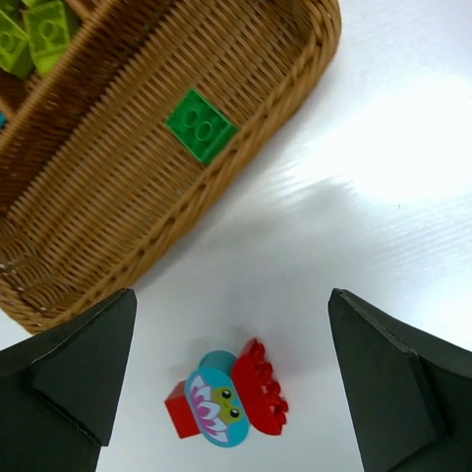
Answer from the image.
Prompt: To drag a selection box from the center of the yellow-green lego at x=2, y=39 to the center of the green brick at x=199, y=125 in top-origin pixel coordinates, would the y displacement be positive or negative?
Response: positive

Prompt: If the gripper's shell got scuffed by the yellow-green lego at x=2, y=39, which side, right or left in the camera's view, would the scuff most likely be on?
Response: left

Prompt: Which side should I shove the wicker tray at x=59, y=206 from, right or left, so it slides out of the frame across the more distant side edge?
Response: left

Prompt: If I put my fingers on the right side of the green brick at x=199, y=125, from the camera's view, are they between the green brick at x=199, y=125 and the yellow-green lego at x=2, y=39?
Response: no

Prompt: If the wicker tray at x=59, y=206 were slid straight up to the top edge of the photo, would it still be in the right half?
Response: no

